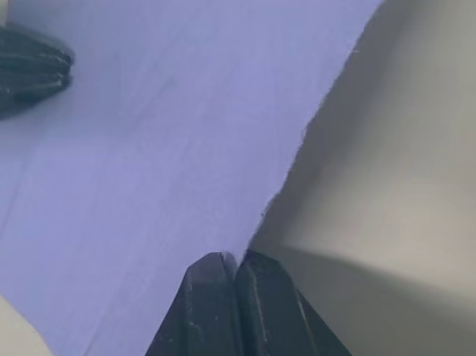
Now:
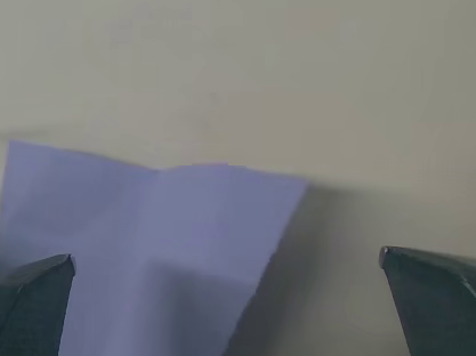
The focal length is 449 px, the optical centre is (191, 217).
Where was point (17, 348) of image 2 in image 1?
on the gripper
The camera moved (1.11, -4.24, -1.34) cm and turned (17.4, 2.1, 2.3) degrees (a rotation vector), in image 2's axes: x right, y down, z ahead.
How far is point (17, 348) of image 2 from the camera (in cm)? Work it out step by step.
Same point in image 1: it moves with the camera, so can't triangulate
Depth by eye ≈ 6.9 cm
